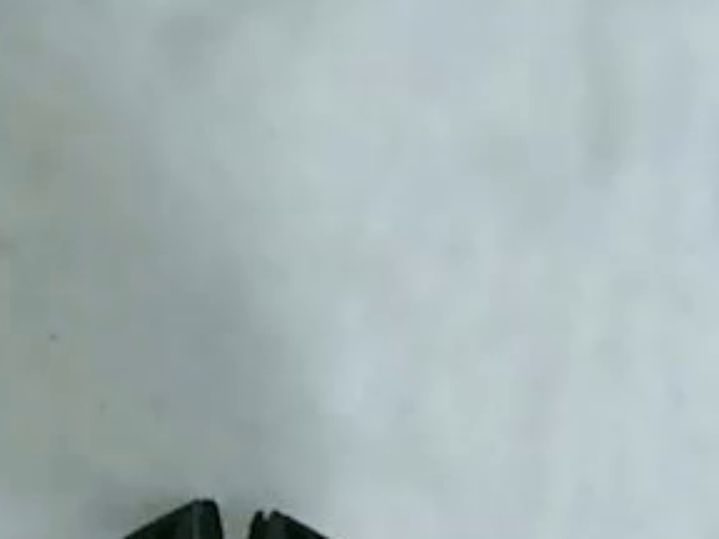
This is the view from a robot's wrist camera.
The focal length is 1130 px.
Input: Guess how far pixel (235, 68) is from the lens. Tell me briefly.
Output: 11.0 centimeters or so.
Input: Say the depth of pixel (637, 425). Answer in a sentence.
Output: It's roughly 12.6 centimeters from the lens.
Input: Is the separation between pixel (715, 445) and the camera under 20 centimeters?
Output: Yes.
Input: How far into the scene is pixel (702, 378), counting from the camera? Answer in a sentence.
Output: That's 12.5 centimeters.
Input: Roughly how far is pixel (637, 425) from pixel (655, 145) in the actual scene? Tell me briefly.
Output: roughly 3.0 centimeters
Input: Tell me how far into the scene pixel (433, 138) sits, measured from the camera. Tell me briefly.
Output: Roughly 11.4 centimeters.
Input: How far into the scene is pixel (315, 405), counting from the camera? Tell me briefly.
Output: Roughly 12.1 centimeters.
Input: How far away from the viewer does pixel (655, 145) sit? Answer in a sentence.
Output: The camera is 11.7 centimeters from pixel (655, 145).
